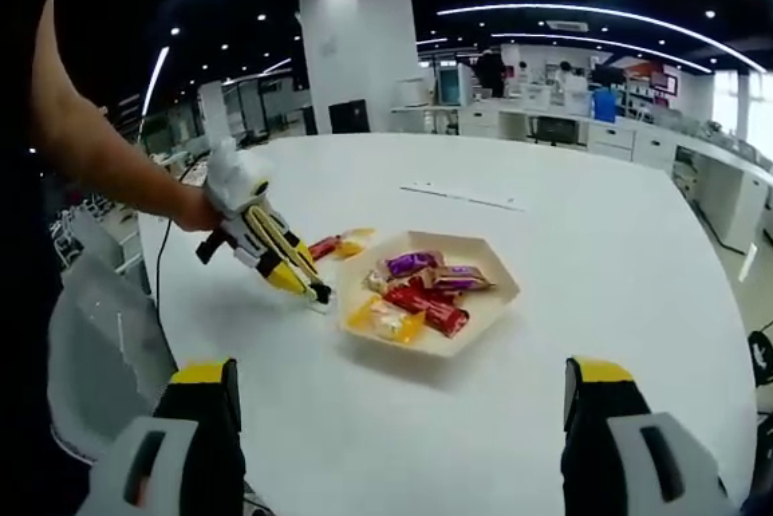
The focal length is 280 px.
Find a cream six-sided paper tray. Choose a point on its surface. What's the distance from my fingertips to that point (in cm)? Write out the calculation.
Where the fingertips would meet: pixel (426, 352), depth ≈ 12.8 cm
Cream six-sided paper tray: pixel (462, 251), depth ≈ 38.6 cm
Ahead = object depth - fingertip depth = 38.6 - 12.8 = 25.8 cm
Right of the fingertips ≈ 7.2 cm
Down from the fingertips ≈ -3.7 cm
Distance = √(ahead² + right² + down²) = √(25.8² + 7.2² + (-3.7)²) = 27.0 cm
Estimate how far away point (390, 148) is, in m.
1.066
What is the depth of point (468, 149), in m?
0.939
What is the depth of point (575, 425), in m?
0.062
